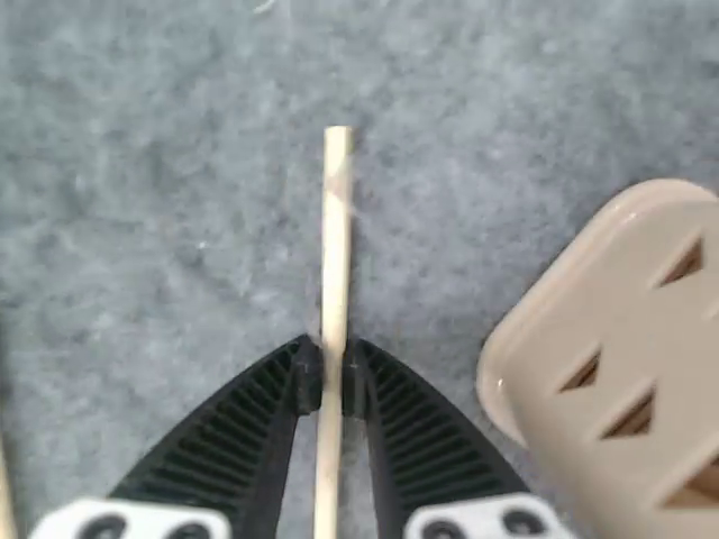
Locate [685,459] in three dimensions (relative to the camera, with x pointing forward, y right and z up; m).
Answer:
(0.066, 0.041, -0.025)

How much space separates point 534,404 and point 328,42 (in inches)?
3.33

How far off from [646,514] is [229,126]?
0.327 ft

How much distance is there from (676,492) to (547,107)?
0.261ft

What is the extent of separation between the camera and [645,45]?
11.0 centimetres

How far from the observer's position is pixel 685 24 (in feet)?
0.359

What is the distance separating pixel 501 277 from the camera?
0.393 feet

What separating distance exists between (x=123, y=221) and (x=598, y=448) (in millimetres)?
102

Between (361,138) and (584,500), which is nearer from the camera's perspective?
(584,500)

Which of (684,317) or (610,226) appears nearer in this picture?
(684,317)

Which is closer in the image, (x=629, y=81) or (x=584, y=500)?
(x=584, y=500)

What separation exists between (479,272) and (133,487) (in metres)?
0.081

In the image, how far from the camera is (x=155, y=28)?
103 millimetres

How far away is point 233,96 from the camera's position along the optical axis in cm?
10.7

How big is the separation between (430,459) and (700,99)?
98 millimetres

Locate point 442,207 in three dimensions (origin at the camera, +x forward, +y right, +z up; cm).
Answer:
(11.5, 1.6, 1.4)

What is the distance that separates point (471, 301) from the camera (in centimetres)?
12.1

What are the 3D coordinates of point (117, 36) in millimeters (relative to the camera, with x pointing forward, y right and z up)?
(103, -51, 47)

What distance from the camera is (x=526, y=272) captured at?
0.393 feet

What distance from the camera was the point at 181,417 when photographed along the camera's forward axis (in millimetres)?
123

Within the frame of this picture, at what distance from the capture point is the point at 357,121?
0.110m
